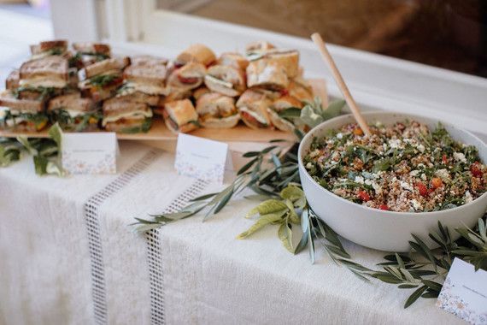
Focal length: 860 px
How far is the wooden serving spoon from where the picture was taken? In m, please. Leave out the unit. 1.30
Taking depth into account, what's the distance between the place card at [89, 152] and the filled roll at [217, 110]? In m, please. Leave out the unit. 0.22
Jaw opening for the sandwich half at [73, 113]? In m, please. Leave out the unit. 0.09
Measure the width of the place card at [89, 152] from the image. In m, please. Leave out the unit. 0.09
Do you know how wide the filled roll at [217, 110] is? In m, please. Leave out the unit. 0.08
